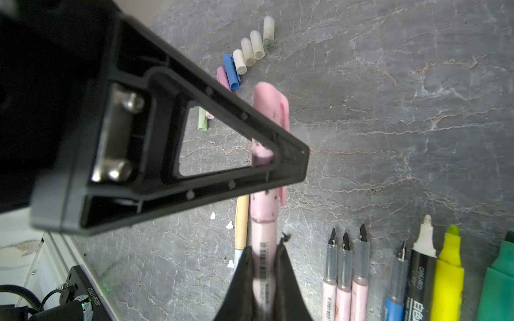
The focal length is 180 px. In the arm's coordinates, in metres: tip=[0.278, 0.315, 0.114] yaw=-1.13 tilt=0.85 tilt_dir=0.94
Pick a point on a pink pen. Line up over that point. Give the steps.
Pink pen: pixel (264, 233)
Spot straight below the gripper: (311, 231)
Offset right in the picture ~ 0.010 m (as if seen from straight overhead; perspective puts the point's pixel left of the landing spot)
Offset up in the picture ~ 0.013 m
Picture right, in the arm's axes = (cos(yaw), sin(yaw)) = (cos(-1.13), sin(-1.13)) = (0.427, -0.904)
Picture up, in the arm's axes = (-sin(yaw), cos(yaw)) = (0.904, 0.427)
Move = offset right * picture right + offset up * picture up = 0.010 * (0.427, -0.904) + 0.013 * (0.904, 0.427) = (0.016, -0.003) m
New position = tip + move = (0.278, 0.315) + (0.016, -0.003) = (0.294, 0.312) m
Length of the move = sqrt(0.016**2 + (-0.003)**2) = 0.016 m
Already lined up (within 0.02 m)? 0.016 < 0.02, so yes
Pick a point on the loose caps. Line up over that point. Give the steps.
Loose caps: pixel (247, 55)
Spot straight below the gripper: (311, 231)
Offset right in the picture ~ -0.068 m
Offset up in the picture ~ 0.215 m
Picture right, in the arm's axes = (cos(yaw), sin(yaw)) = (cos(-1.13), sin(-1.13)) = (0.427, -0.904)
Picture up, in the arm's axes = (-sin(yaw), cos(yaw)) = (0.904, 0.427)
Move = offset right * picture right + offset up * picture up = -0.068 * (0.427, -0.904) + 0.215 * (0.904, 0.427) = (0.165, 0.153) m
New position = tip + move = (0.278, 0.315) + (0.165, 0.153) = (0.443, 0.468) m
Length of the move = sqrt(0.165**2 + 0.153**2) = 0.225 m
Already lined up (within 0.02 m)? 0.225 >= 0.02, so no
